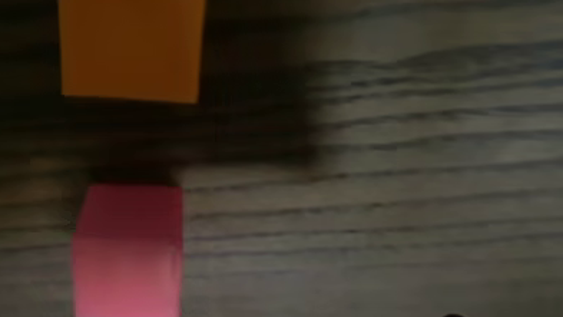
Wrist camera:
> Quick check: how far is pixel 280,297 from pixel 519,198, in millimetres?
78 mm
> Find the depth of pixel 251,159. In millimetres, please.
126 mm
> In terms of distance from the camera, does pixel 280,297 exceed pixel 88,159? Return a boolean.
True
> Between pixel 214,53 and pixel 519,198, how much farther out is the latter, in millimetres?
39 mm
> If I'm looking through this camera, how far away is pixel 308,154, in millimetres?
129 mm
